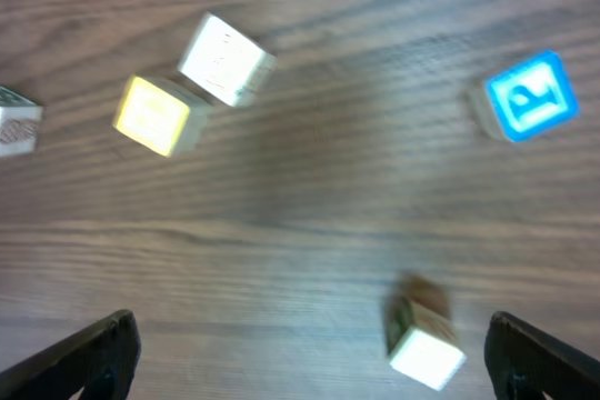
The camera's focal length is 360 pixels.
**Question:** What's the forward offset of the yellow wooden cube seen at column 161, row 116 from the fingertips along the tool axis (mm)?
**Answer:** 103 millimetres

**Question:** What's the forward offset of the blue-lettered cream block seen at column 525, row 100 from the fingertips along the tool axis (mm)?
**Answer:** 84 millimetres

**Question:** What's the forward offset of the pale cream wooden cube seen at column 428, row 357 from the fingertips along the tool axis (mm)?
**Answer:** 68 millimetres

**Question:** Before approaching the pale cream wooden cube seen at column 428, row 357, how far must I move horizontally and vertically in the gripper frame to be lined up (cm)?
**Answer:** Right 6.3 centimetres, down 8.6 centimetres

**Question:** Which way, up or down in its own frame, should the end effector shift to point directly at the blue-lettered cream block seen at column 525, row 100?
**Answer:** Up

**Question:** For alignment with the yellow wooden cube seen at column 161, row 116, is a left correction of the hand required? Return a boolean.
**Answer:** True

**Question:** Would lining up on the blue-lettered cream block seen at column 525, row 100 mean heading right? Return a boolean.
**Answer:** True

